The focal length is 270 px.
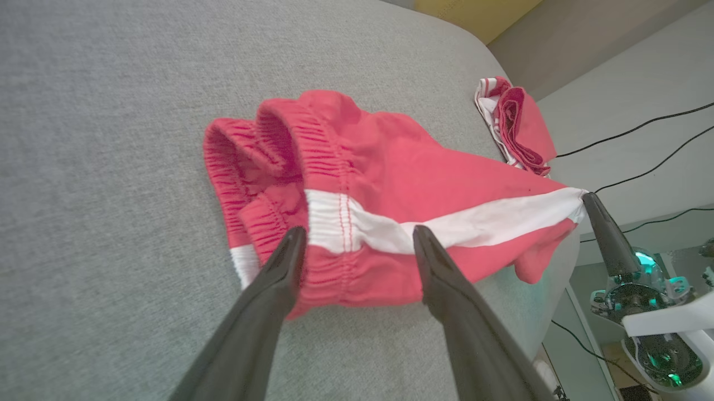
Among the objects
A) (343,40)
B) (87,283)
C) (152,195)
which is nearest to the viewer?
(87,283)

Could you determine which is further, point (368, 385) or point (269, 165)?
point (368, 385)

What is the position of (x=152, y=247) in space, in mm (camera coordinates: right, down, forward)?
(-95, 16, 124)

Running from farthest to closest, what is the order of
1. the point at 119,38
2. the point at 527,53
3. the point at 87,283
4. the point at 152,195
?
the point at 527,53, the point at 119,38, the point at 152,195, the point at 87,283

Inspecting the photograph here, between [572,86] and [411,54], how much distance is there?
0.828m

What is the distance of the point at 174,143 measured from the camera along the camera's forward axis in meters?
0.146

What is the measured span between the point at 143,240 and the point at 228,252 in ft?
0.124

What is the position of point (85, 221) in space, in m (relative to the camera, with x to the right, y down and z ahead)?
(-0.117, 0.004, 0.114)

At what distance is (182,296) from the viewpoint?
125mm

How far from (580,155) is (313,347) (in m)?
1.107

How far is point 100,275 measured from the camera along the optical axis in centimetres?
11.1

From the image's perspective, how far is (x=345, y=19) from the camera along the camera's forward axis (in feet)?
0.999

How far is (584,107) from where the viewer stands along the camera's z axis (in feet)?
2.752

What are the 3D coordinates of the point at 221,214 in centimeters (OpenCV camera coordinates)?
(-7.3, 0.1, 14.7)

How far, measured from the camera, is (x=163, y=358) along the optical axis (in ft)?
0.373

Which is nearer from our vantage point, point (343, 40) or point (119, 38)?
point (119, 38)

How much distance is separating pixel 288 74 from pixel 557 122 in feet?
3.390

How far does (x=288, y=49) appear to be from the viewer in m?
0.227

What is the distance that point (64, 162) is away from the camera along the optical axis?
0.116 m

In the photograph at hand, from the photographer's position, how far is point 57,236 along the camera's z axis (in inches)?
4.20

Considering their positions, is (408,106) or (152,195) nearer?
(152,195)

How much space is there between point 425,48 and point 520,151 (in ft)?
0.634

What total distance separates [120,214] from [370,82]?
0.769 feet
